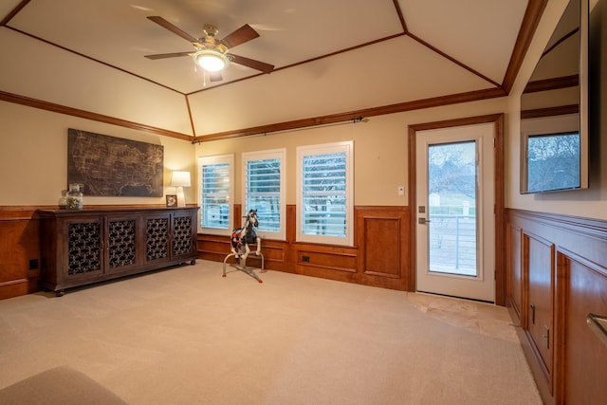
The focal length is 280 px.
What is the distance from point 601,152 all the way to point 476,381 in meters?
1.59

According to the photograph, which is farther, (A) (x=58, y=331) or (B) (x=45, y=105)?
(B) (x=45, y=105)

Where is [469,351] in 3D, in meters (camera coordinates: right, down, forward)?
(1.32, 1.18, 2.21)

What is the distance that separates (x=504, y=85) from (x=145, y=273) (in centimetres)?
550

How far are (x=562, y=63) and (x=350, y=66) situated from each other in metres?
2.43

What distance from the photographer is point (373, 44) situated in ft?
10.2

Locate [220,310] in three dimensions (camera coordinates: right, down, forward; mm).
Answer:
(-888, 1156, 2988)

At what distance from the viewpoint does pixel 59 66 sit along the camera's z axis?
11.0 ft

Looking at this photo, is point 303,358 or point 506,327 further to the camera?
point 506,327

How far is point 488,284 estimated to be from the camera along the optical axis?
10.6ft

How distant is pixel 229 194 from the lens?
523 cm

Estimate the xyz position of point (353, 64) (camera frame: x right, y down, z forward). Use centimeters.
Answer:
(61, -167, 340)

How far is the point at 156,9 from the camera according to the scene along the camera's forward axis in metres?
2.65

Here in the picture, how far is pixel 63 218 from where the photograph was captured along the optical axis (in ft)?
11.2

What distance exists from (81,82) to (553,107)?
4.86 meters

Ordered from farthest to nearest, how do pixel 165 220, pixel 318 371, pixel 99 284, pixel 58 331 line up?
pixel 165 220, pixel 99 284, pixel 58 331, pixel 318 371

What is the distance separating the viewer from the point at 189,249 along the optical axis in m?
4.98

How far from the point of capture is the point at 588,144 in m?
1.08

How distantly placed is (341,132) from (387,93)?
0.82 meters

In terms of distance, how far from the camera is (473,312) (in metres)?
2.98

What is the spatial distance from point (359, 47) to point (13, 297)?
5.08 metres

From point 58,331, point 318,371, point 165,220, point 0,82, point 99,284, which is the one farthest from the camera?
point 165,220

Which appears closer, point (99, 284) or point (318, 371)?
point (318, 371)
